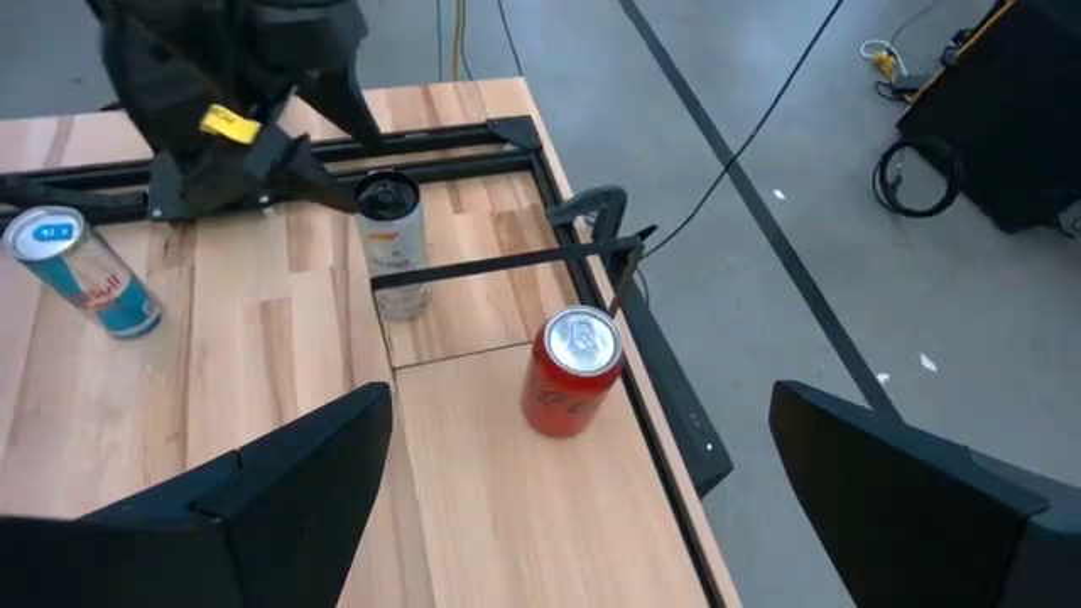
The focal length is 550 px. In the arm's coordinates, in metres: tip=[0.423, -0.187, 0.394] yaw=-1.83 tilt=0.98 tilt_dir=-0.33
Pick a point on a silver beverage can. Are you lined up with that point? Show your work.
Silver beverage can: pixel (389, 193)
Going straight down, the gripper lands: below the image
Offset right in the image ~ -0.108 m
Offset up in the image ~ 0.288 m
Image right, in the arm's axes = (cos(yaw), sin(yaw)) = (cos(-1.83), sin(-1.83)) = (-0.256, -0.967)
Image up, in the arm's axes = (-sin(yaw), cos(yaw)) = (0.967, -0.256)
Move = offset right * image right + offset up * image up = -0.108 * (-0.256, -0.967) + 0.288 * (0.967, -0.256) = (0.306, 0.031) m
New position = tip + move = (0.423, -0.187) + (0.306, 0.031) = (0.729, -0.156) m
Length of the move = sqrt(0.306**2 + 0.031**2) = 0.308 m
Lined up (within 0.02 m)? 0.308 >= 0.02, so no
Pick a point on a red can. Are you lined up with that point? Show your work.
Red can: pixel (576, 362)
Going straight down, the gripper lands: below the image
Offset right in the image ~ 0.041 m
Offset up in the image ~ 0.138 m
Image right, in the arm's axes = (cos(yaw), sin(yaw)) = (cos(-1.83), sin(-1.83)) = (-0.256, -0.967)
Image up, in the arm's axes = (-sin(yaw), cos(yaw)) = (0.967, -0.256)
Move = offset right * image right + offset up * image up = 0.041 * (-0.256, -0.967) + 0.138 * (0.967, -0.256) = (0.123, -0.075) m
New position = tip + move = (0.423, -0.187) + (0.123, -0.075) = (0.546, -0.262) m
Length of the move = sqrt(0.123**2 + (-0.075)**2) = 0.144 m
Lined up (within 0.02 m)? 0.144 >= 0.02, so no
